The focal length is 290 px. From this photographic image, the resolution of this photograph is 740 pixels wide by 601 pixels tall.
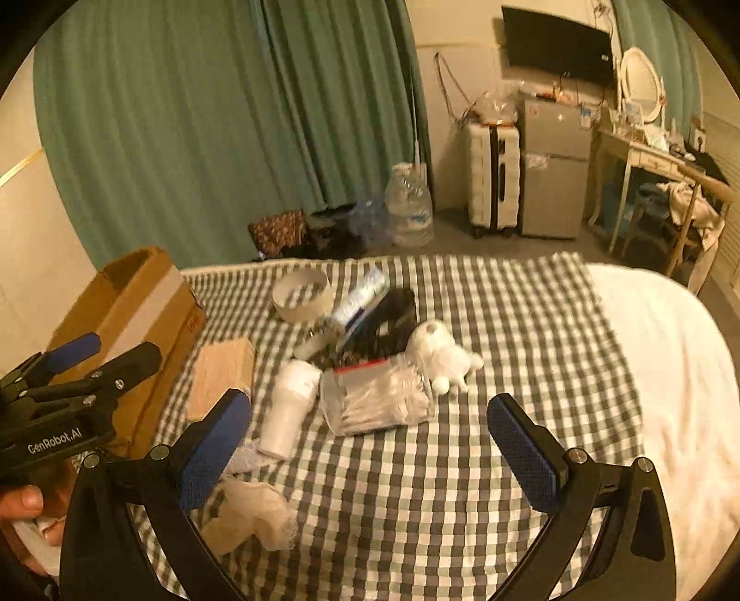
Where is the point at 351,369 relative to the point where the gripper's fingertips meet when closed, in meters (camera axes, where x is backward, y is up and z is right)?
(-0.097, -0.011, -0.017)

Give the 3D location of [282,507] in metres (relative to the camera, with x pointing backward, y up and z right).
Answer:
(-0.177, -0.155, -0.069)

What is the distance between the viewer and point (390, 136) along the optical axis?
157.8cm

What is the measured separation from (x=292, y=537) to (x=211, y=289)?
0.407 metres

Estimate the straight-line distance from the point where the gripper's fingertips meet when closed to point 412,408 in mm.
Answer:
96

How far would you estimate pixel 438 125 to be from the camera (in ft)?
4.677

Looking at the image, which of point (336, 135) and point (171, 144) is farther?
point (336, 135)

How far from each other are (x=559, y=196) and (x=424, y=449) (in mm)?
1504

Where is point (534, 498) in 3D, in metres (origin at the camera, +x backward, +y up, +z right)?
(-0.061, -0.056, 0.049)

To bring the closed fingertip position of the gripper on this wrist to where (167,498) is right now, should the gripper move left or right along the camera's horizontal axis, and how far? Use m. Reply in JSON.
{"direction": "left", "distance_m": 0.051}

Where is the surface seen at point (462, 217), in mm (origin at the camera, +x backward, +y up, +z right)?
(-1651, 577, 571)

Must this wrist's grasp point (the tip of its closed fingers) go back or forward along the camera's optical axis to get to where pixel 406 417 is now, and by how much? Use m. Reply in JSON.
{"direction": "forward", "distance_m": 0.085}

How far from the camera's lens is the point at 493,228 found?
1419 millimetres

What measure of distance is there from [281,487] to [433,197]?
186.0 centimetres

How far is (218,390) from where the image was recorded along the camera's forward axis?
260 millimetres

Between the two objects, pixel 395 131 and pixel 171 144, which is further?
pixel 395 131

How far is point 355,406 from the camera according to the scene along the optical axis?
0.743 feet

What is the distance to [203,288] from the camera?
0.447 metres

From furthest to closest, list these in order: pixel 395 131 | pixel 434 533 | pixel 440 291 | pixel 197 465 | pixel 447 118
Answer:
pixel 395 131, pixel 447 118, pixel 440 291, pixel 434 533, pixel 197 465

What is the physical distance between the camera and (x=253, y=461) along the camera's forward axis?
226 millimetres

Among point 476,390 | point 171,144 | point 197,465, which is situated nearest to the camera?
point 197,465

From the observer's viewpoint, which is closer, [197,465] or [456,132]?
[197,465]

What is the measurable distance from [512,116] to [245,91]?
1.429 meters

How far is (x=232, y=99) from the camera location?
107.8 centimetres

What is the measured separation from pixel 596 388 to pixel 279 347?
35.0cm

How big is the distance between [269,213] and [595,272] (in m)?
1.697

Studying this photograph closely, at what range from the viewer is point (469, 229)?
155.6 cm
